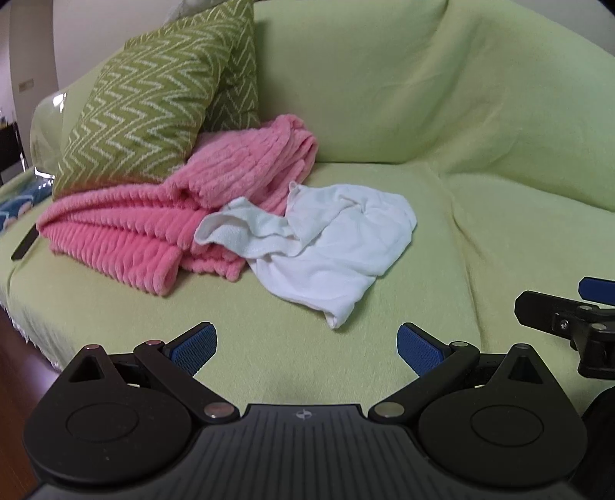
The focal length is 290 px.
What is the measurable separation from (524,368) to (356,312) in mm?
181

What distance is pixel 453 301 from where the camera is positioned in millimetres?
260

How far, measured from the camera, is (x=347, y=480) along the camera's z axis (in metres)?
0.04

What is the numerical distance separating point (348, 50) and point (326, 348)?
0.50 m

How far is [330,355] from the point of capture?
21.6cm

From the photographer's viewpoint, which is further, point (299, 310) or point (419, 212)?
point (419, 212)

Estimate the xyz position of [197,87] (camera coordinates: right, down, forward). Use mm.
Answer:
(-147, -241, 327)

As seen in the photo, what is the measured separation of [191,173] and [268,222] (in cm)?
9.6

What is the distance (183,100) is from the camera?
313 millimetres

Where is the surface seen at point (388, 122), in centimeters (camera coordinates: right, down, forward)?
(16.6, -26.7, 48.8)

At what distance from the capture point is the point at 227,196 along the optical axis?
28.1cm

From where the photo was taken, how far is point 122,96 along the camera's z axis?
309 millimetres

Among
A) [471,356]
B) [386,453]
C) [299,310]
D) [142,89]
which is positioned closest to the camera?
[386,453]

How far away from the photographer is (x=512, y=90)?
345 mm

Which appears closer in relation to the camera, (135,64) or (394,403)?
(394,403)

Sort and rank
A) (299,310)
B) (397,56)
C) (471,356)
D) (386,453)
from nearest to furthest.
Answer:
(386,453) < (471,356) < (299,310) < (397,56)

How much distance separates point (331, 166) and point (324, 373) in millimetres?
435

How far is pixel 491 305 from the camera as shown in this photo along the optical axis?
0.829ft

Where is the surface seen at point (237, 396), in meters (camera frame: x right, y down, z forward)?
(-0.048, 0.101, 0.188)

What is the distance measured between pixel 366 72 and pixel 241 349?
1.646 ft

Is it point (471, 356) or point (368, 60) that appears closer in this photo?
point (471, 356)

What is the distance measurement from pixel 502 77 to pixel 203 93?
515 millimetres

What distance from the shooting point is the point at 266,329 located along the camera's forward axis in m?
0.24
